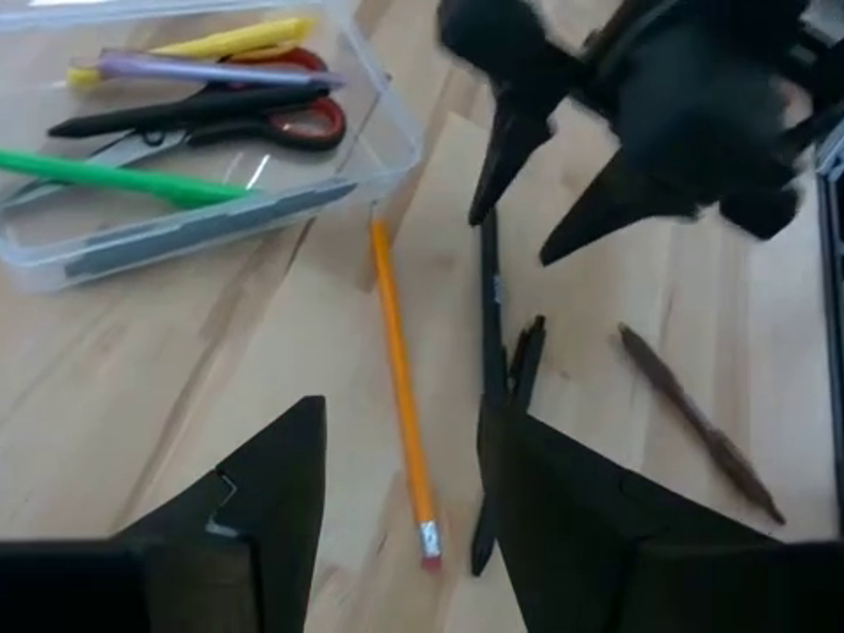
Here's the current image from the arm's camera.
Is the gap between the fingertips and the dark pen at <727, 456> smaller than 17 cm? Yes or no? No
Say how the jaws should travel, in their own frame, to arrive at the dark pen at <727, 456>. 20.7 cm right, then 12.8 cm down, then 18.5 cm forward
